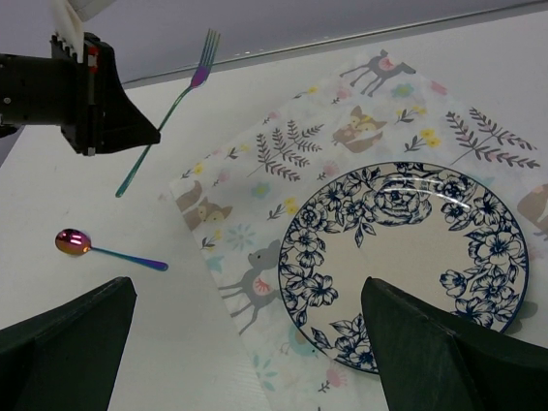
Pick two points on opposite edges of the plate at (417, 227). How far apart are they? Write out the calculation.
Actual span ≈ 21.4 cm
Opposite edges: (282, 299), (516, 221)
Span in pixels = sqrt((516 - 282)^2 + (299 - 221)^2) = 247 px
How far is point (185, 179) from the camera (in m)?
0.55
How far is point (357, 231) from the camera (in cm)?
39.3
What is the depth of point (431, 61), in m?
0.47
